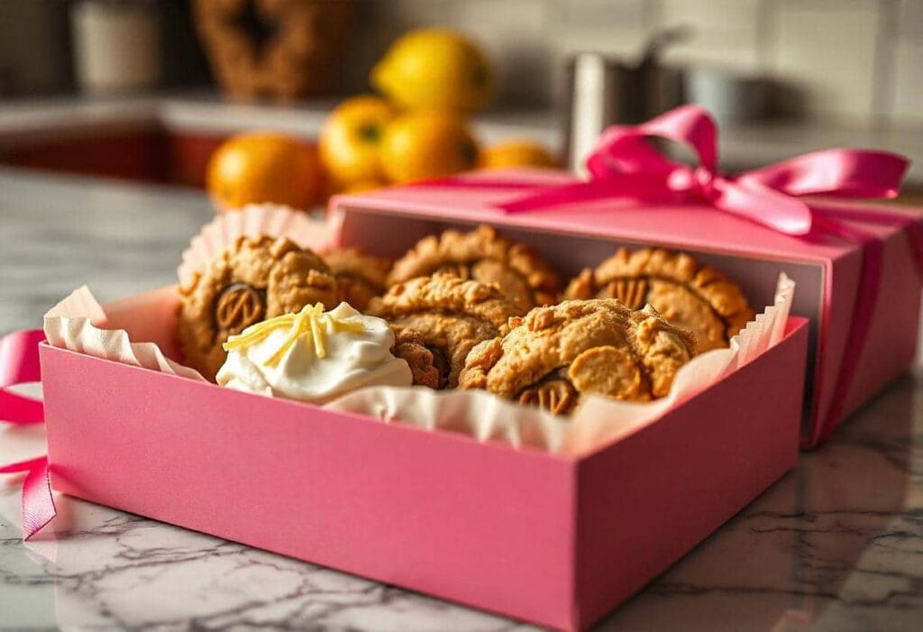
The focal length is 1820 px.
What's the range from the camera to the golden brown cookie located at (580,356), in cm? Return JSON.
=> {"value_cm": 53.5}
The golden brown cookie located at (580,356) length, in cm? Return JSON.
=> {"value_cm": 6.8}
